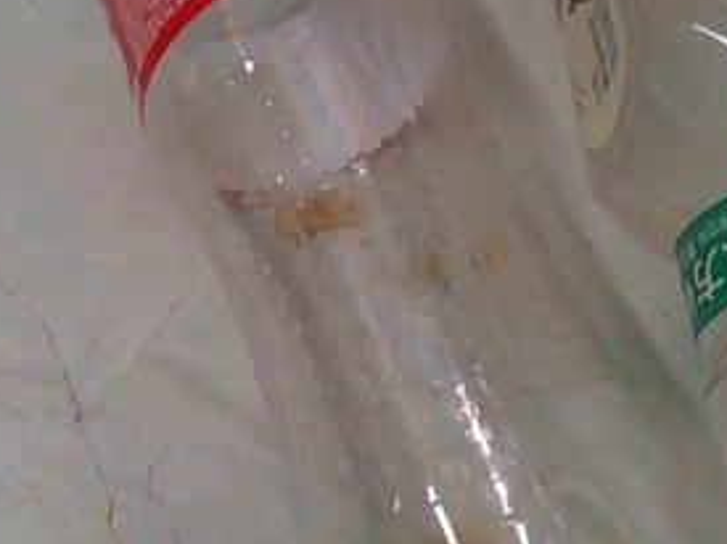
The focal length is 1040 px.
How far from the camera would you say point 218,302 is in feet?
0.705

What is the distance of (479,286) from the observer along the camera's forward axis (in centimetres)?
17.7

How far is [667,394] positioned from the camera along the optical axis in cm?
20.6

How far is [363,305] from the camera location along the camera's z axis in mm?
171

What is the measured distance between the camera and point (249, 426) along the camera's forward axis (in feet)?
0.659

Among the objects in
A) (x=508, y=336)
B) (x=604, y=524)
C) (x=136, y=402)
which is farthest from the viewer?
(x=136, y=402)

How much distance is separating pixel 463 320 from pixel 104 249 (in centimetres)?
8.9

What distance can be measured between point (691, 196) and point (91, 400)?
11.9 centimetres

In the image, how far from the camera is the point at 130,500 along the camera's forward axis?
0.633 feet

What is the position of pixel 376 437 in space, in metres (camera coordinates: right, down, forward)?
(0.002, 0.026, 0.163)

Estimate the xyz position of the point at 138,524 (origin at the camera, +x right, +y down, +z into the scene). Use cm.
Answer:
(-4.2, 4.8, 19.0)

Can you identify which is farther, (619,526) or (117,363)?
(117,363)

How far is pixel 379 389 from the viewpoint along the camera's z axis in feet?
0.542

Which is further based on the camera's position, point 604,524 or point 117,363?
point 117,363

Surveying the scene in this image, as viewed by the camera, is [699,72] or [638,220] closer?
[699,72]

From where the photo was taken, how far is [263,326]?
20.1 centimetres

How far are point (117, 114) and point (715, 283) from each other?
136mm

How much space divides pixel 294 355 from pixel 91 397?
4.5cm

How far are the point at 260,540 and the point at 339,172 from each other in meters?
0.069

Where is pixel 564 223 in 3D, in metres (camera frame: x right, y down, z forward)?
(0.042, -0.010, 0.226)

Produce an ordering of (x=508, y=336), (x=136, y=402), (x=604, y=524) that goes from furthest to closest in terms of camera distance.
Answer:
(x=136, y=402) > (x=508, y=336) > (x=604, y=524)

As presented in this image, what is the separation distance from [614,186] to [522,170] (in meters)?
0.027

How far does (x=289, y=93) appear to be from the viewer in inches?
7.33
